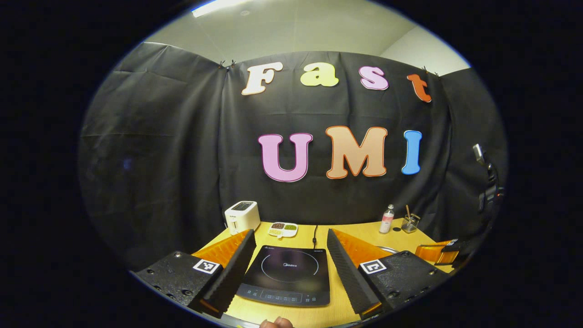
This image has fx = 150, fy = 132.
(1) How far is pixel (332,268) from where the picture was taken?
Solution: 40.6 centimetres
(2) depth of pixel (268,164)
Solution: 78.3 centimetres
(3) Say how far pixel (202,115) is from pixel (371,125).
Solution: 97.9 centimetres
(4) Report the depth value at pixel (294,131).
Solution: 74.2 centimetres
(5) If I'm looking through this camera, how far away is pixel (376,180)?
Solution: 69.4 centimetres
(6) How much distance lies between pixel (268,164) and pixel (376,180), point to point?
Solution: 60.5 centimetres
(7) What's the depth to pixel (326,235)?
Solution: 65.0 centimetres
